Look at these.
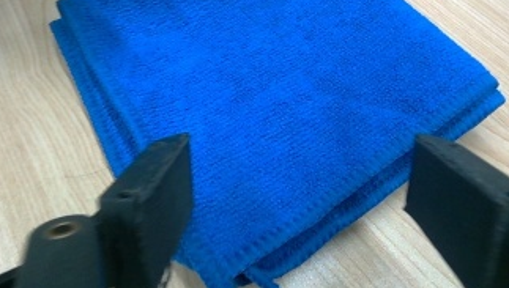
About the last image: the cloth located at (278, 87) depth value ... 14.1 cm.
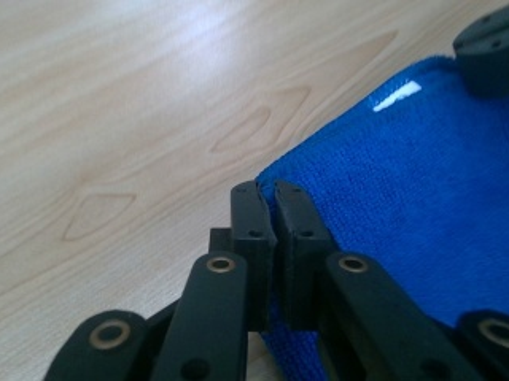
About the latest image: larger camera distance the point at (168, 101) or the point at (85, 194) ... The point at (168, 101).
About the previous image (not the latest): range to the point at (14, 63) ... 16.3 cm.
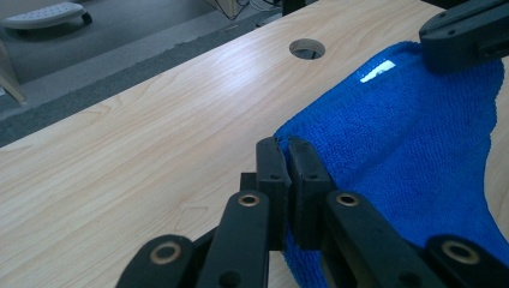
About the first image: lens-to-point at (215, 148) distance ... 12.8 cm.
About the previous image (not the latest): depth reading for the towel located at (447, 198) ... 13.1 cm.
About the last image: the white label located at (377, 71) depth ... 12.3 cm.
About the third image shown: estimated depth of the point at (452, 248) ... 5.7 cm.
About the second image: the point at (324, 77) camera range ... 17.9 cm.
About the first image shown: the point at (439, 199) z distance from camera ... 8.0 cm.
